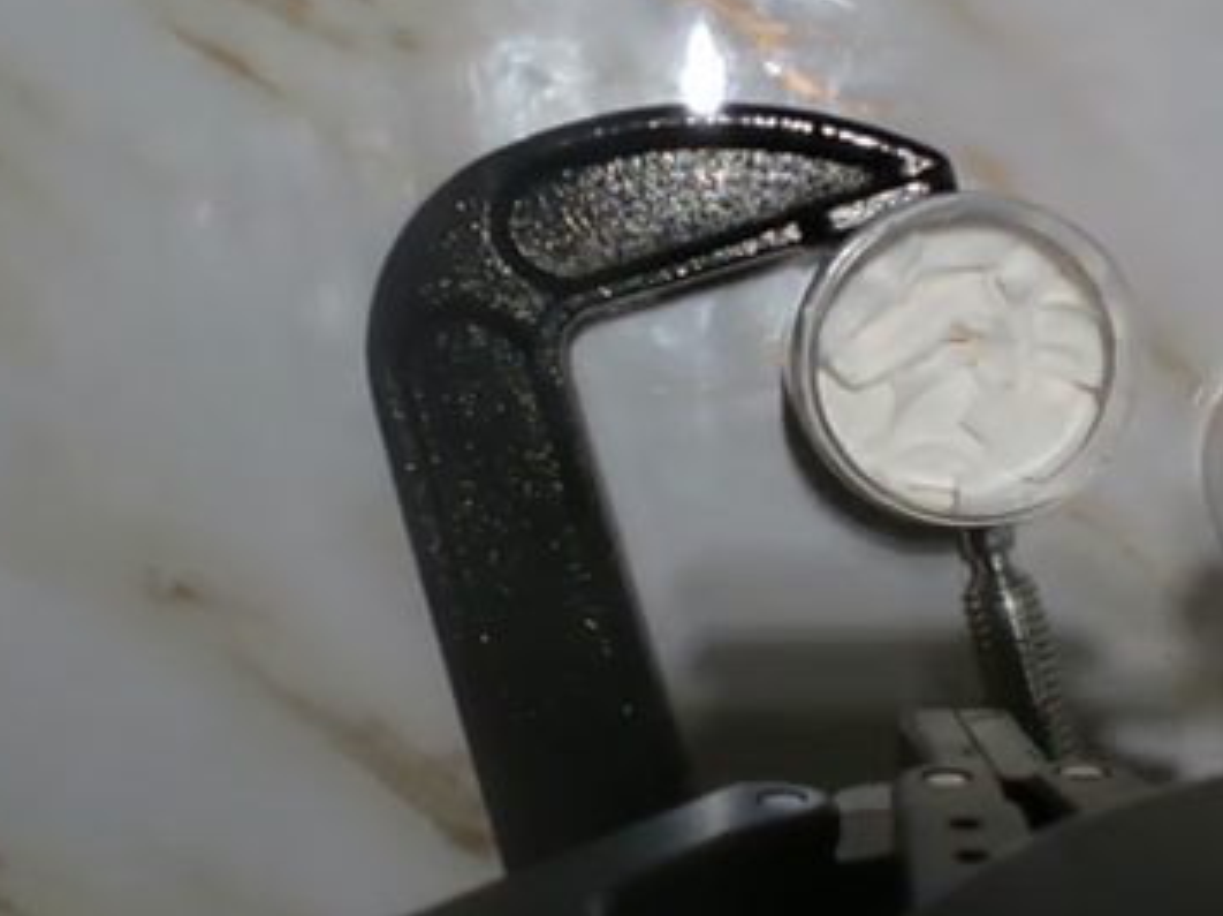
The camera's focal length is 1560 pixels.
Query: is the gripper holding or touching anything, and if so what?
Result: can't tell for sure, the clamp runs behind the gripper
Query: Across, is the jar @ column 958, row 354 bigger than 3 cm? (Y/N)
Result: Y.
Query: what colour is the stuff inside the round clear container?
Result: white
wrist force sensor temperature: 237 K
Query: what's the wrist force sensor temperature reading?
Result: 237 K
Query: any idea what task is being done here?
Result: not clear from this one photo, maybe handling the clamp
